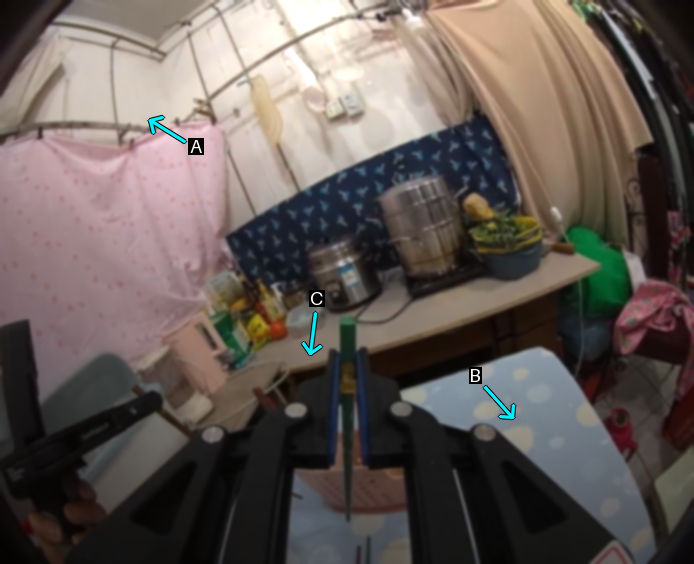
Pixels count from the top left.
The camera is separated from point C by 84.6 cm.
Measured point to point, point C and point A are 153.8 cm apart.
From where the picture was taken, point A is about 96.9 cm away.
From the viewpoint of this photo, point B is 35.5 cm away.
